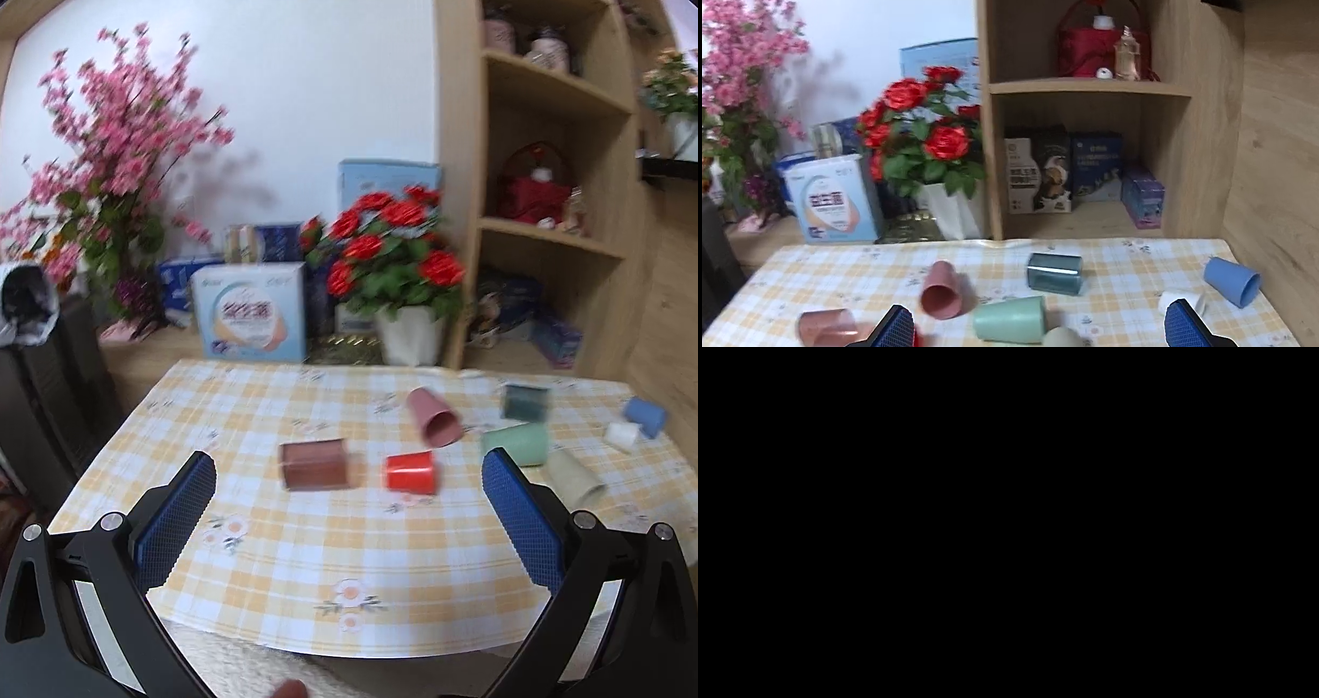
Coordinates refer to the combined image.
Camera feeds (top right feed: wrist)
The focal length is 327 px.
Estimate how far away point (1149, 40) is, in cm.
75.0
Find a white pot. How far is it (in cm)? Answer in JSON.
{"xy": [956, 208], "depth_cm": 70.2}
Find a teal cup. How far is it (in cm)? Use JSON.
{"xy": [1054, 273], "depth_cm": 56.8}
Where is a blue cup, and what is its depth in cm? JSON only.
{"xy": [1232, 281], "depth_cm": 50.7}
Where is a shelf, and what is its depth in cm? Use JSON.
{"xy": [1084, 85], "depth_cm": 58.1}
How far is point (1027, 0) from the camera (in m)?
0.784
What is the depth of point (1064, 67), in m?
0.786
